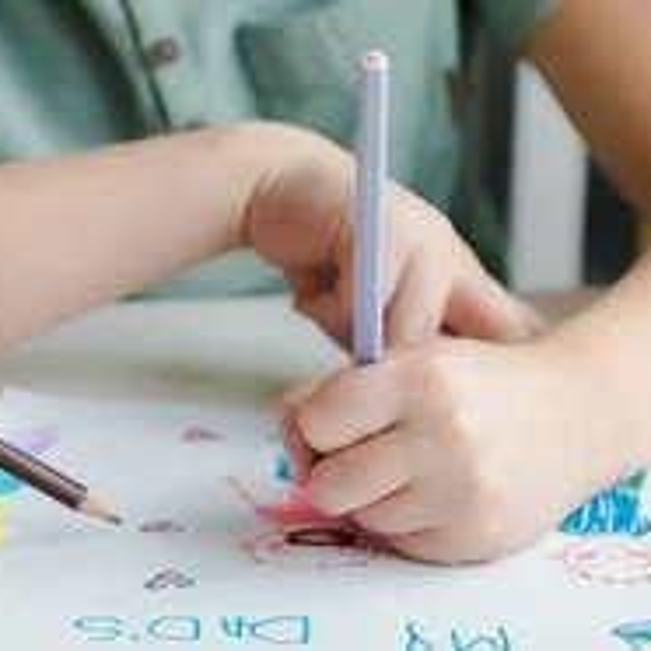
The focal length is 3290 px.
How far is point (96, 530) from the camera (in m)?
1.084
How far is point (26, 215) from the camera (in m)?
1.184
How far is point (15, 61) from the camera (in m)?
1.399
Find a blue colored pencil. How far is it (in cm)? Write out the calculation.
Location: (372, 204)
Endpoints: (369, 362), (372, 50)
Apparent size = √((372 - 369)² + (362 - 50)²) = 312 px
Physical size ≈ 9.2 cm
Depth = focal length · physical size / apparent size = 3290 · 9.2 / 312 = 97.0 cm
